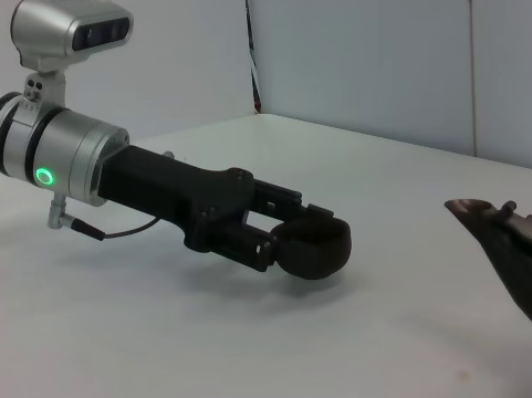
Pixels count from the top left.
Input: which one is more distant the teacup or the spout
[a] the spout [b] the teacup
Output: [b] the teacup
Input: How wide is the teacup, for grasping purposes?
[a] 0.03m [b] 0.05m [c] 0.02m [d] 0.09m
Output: [b] 0.05m
